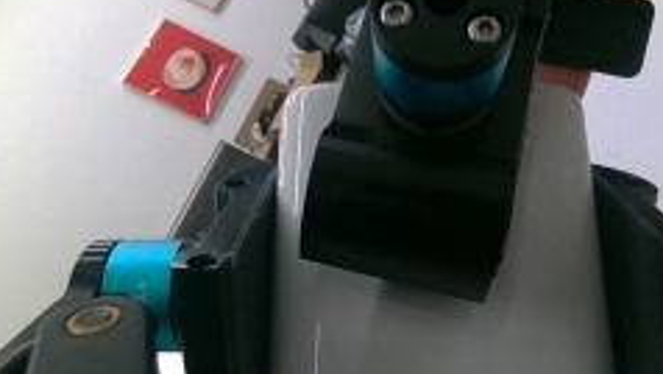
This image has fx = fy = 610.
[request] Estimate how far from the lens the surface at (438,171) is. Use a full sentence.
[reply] The depth of the surface at (438,171) is 0.3 feet.
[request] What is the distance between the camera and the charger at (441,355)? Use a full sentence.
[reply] The scene depth at the charger at (441,355) is 0.3 feet.
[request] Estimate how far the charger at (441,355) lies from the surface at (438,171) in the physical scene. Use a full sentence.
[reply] Going straight from the surface at (438,171) to the charger at (441,355) covers 0.1 feet.
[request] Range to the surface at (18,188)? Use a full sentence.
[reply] The distance between the lens and the surface at (18,188) is 10.6 feet.
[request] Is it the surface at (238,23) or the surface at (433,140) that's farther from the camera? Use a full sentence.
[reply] Of the two, the surface at (238,23) and the surface at (433,140), the farther is the surface at (238,23).
